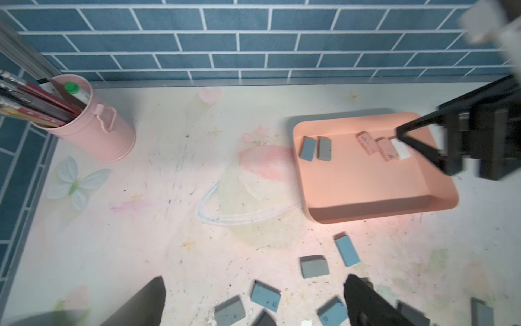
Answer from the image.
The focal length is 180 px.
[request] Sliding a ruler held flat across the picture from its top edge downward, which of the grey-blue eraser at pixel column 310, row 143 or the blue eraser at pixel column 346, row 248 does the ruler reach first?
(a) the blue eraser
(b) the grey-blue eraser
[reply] (b) the grey-blue eraser
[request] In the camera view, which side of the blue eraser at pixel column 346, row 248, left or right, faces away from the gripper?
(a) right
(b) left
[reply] (a) right
